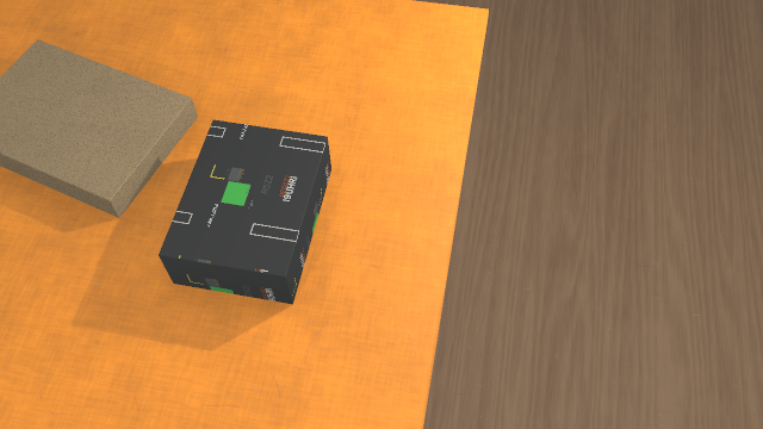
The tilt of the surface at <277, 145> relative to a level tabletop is 0 degrees.
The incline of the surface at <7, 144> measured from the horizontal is 0 degrees.
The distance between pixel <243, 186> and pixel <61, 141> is 0.24 meters.
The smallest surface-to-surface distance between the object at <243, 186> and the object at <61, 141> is 0.06 meters.
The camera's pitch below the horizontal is 57 degrees.
